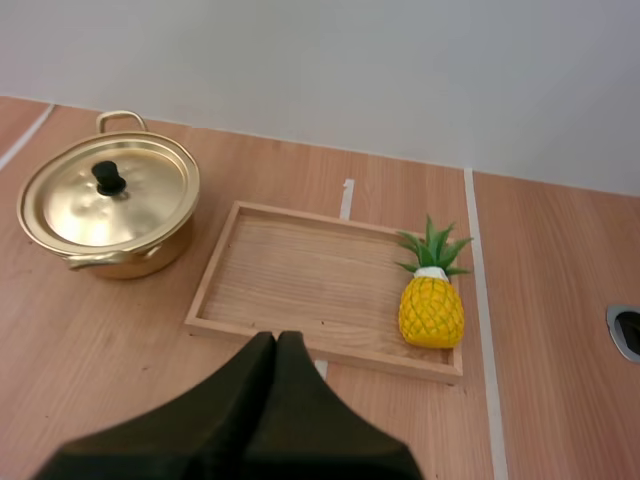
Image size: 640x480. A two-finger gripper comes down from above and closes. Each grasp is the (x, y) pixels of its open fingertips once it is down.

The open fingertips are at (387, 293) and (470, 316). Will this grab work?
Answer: Yes

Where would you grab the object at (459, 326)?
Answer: [[392, 286], [463, 299]]

